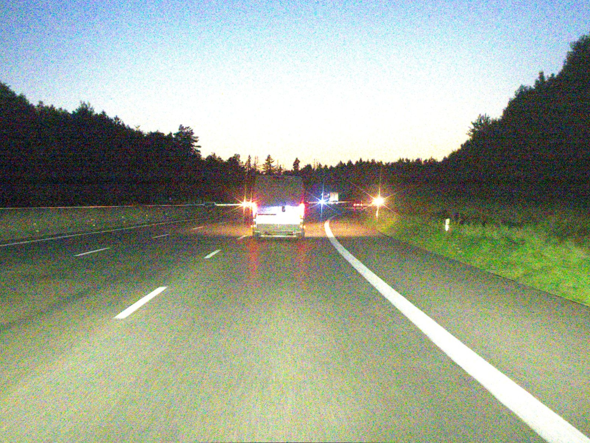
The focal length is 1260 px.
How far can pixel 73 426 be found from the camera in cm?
846

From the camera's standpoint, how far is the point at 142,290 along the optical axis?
2118 cm

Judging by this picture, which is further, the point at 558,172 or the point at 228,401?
the point at 558,172

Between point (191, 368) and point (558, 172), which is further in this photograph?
point (558, 172)

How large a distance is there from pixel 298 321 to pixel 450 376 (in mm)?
4976

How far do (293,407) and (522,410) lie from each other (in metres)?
1.71

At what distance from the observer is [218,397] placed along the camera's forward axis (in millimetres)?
9815

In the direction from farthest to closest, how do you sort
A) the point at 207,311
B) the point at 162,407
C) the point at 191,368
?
the point at 207,311, the point at 191,368, the point at 162,407

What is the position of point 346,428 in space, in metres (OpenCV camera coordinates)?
(0.34, 1.39, 8.56)

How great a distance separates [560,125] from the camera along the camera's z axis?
3100 inches

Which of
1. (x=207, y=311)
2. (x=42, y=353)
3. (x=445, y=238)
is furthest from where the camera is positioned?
(x=445, y=238)

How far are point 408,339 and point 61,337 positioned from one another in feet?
12.6

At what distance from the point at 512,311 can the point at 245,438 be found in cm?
1019

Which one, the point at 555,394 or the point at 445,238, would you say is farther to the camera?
the point at 445,238

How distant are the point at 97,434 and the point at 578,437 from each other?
3.18 metres

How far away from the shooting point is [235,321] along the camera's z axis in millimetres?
16016

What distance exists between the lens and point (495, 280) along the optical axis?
81.5ft

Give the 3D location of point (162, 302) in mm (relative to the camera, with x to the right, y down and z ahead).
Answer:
(-1942, 1180, 18491)

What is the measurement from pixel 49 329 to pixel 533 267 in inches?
539

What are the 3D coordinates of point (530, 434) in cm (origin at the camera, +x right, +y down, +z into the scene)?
(158, 142, 848)

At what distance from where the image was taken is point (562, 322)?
16.4m

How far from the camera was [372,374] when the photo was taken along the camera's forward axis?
11275 mm

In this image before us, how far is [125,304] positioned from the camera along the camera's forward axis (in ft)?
60.4
